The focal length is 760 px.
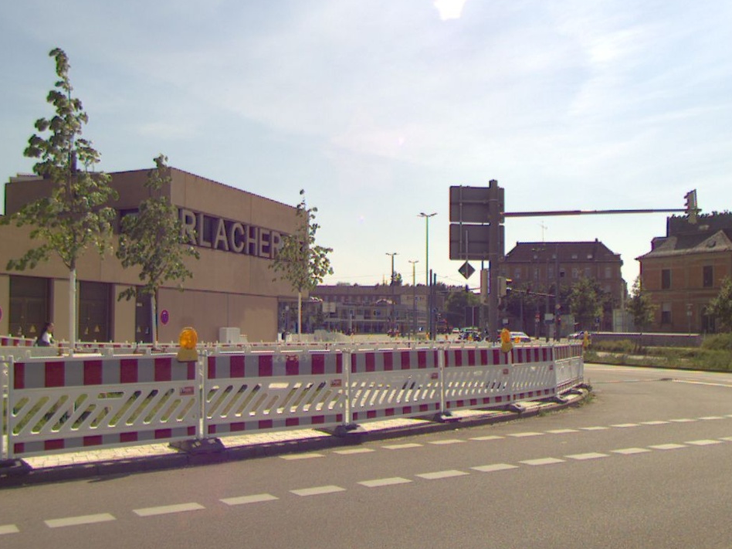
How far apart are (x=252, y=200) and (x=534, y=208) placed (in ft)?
50.6

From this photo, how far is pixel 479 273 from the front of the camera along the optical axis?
25.5 meters

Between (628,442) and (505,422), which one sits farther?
(505,422)

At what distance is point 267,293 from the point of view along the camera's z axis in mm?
37774

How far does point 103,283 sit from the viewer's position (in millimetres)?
26775

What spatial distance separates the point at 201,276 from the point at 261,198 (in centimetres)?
647

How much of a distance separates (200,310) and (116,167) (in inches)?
263

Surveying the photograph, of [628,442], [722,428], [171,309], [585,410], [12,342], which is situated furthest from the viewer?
[171,309]

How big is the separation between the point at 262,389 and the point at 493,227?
37.8 ft

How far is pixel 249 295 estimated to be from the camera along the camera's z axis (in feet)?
118

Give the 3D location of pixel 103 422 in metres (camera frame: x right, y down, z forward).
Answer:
(-3.88, 2.09, 10.90)

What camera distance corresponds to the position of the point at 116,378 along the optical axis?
316 inches

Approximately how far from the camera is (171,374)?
27.5ft

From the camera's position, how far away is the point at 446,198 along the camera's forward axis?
2555cm

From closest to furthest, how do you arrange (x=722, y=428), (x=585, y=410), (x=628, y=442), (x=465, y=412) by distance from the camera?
(x=628, y=442), (x=722, y=428), (x=465, y=412), (x=585, y=410)

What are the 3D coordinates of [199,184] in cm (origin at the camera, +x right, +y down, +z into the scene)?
(-716, -368, 3225)

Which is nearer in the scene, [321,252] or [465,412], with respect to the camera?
[465,412]

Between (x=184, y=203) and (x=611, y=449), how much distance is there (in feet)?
82.7

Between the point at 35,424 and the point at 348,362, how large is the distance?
15.4ft

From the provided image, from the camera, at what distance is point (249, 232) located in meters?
36.4

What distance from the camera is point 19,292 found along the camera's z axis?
22827 mm

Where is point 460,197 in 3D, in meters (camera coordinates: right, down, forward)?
(3.09, -2.46, 25.59)

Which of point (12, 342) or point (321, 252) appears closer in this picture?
point (12, 342)
